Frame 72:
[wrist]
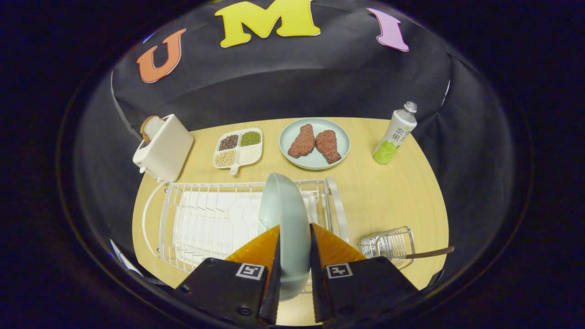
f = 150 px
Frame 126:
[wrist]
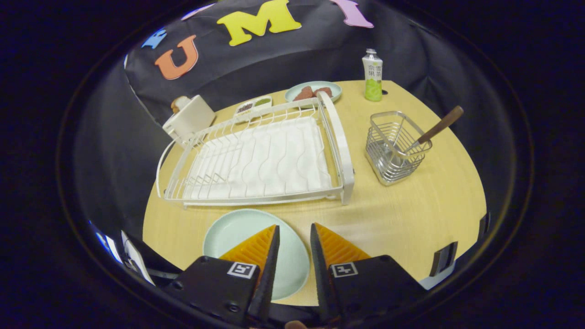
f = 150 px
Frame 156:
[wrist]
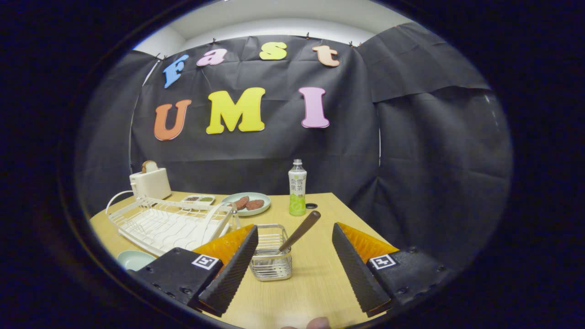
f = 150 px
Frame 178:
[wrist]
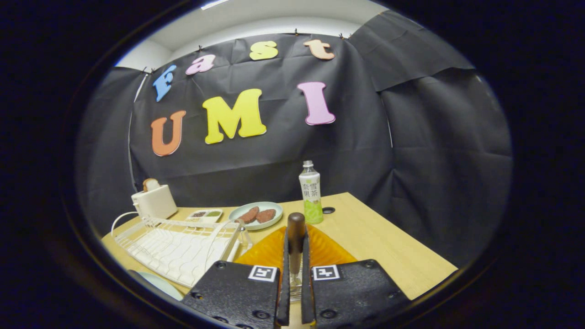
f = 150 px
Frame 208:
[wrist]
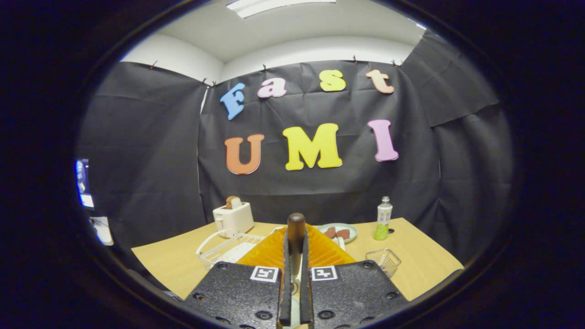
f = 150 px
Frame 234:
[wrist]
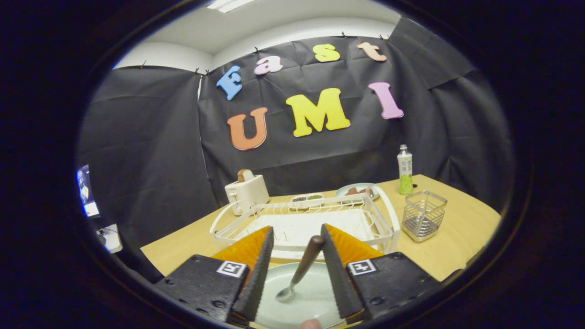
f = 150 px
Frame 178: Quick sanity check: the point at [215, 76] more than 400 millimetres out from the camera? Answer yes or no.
Yes.
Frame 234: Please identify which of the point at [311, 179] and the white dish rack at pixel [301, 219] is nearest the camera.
The closer one is the white dish rack at pixel [301, 219].
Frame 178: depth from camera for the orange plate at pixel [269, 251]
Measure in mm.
Roughly 88 millimetres.
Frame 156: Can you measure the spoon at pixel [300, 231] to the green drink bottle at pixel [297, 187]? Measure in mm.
My estimate is 311 millimetres.
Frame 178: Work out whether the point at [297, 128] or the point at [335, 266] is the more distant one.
Farther: the point at [297, 128]
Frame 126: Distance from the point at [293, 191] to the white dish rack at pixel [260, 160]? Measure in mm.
About 120 millimetres apart.
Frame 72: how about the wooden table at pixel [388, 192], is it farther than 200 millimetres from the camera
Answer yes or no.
Yes.
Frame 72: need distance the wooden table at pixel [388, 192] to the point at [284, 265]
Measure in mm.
They're about 357 millimetres apart.
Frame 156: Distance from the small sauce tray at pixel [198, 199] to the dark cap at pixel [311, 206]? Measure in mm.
Estimated: 514 millimetres.
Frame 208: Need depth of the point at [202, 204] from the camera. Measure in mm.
The point at [202, 204] sits about 1000 millimetres away.
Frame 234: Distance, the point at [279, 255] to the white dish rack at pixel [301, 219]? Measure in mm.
About 188 millimetres apart.
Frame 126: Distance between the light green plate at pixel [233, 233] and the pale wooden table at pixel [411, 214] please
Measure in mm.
310 millimetres or so.
